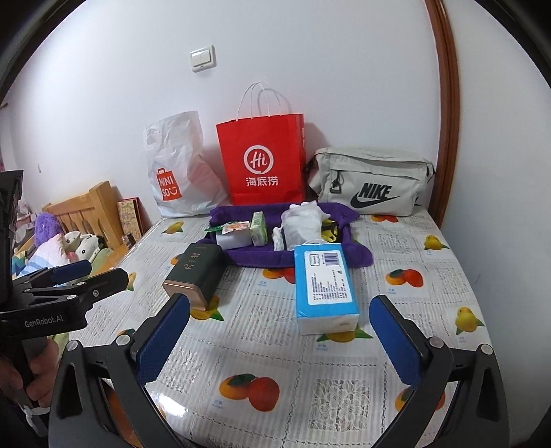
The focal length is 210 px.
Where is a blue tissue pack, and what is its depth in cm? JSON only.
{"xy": [326, 299], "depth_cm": 28.9}
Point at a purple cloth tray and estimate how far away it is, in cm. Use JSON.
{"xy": [358, 255], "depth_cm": 40.9}
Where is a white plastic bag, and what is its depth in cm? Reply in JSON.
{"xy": [186, 187], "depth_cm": 55.9}
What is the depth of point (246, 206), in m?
0.598
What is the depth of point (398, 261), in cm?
41.1
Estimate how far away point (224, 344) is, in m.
0.296
